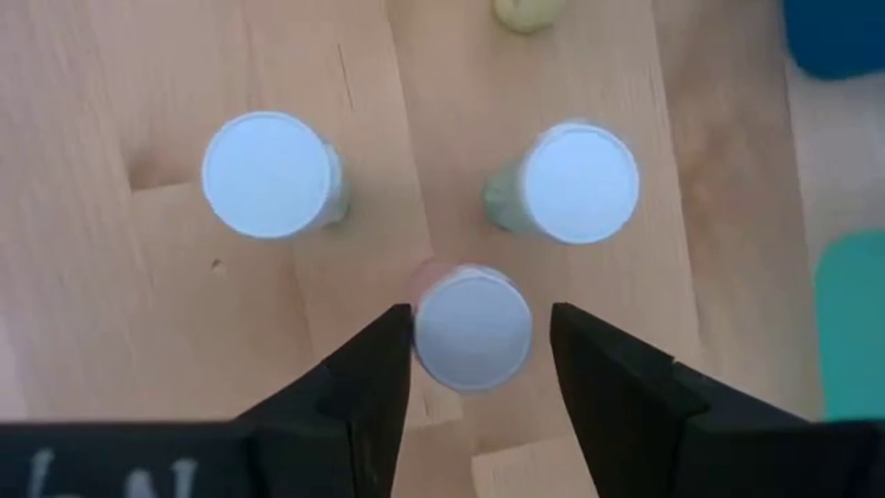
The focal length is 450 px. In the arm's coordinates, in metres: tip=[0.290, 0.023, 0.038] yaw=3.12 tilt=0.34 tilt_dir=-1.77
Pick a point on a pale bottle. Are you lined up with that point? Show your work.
Pale bottle: pixel (473, 327)
Spot straight below the gripper: (485, 326)
Gap right in the picture ~ -0.005 m
Gap up in the picture ~ 0.003 m
Picture right, in the arm's axes = (cos(yaw), sin(yaw)) = (cos(3.12), sin(3.12)) = (-1.000, 0.022)
Picture up, in the arm's axes = (-sin(yaw), cos(yaw)) = (-0.022, -1.000)
Move = gap right * picture right + gap up * picture up = -0.005 * (-1.000, 0.022) + 0.003 * (-0.022, -1.000) = (0.005, -0.003) m
Target = tip + move = (0.290, 0.023) + (0.005, -0.003) = (0.295, 0.020) m
Length of the move = sqrt(0.005**2 + (-0.003)**2) = 0.006 m
Lined up (within 0.02 m)? 0.006 < 0.02, so yes
